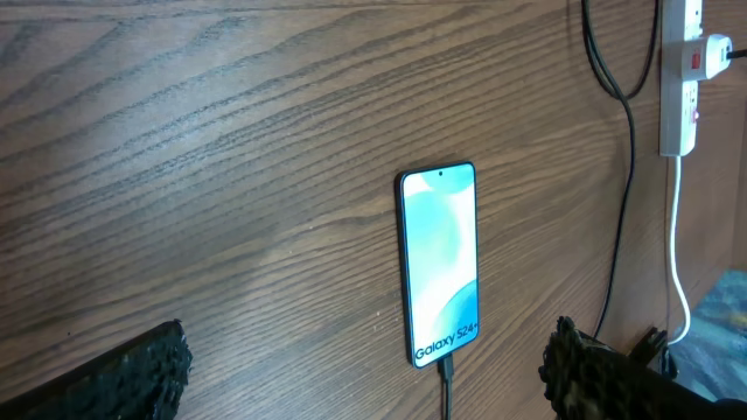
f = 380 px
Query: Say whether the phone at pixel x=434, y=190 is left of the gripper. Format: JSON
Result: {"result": false}
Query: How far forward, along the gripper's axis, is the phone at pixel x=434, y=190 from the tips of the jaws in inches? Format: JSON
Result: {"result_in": 7.4}
